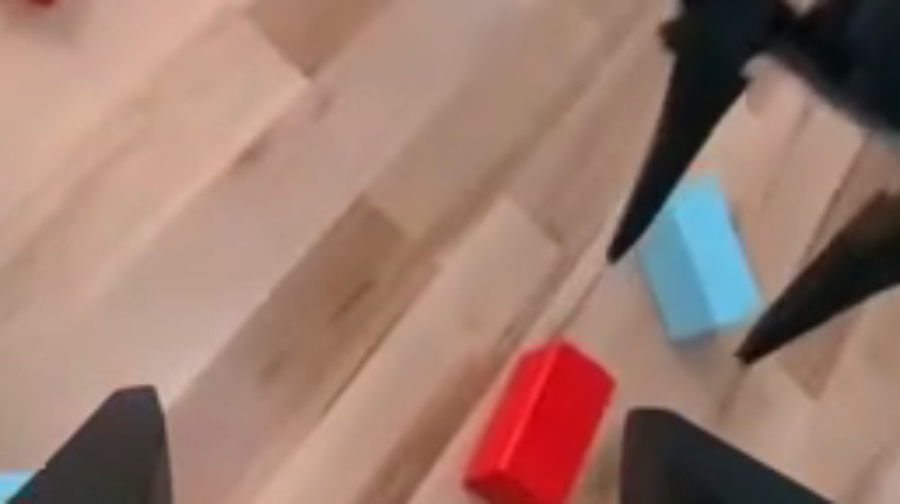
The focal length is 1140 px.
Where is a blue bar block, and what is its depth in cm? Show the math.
Position in the image: (698, 271)
Edge pixels: (644, 277), (740, 242)
Size in pixels = √((740 − 644)² + (277 − 242)²) = 102 px
True size ≈ 4.3 cm
Distance from the camera = focal length × true size / size in pixels = 1140 × 4.3 / 102 = 48.1 cm
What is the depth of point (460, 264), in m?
0.459
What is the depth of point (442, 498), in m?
0.425
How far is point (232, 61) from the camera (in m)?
0.438
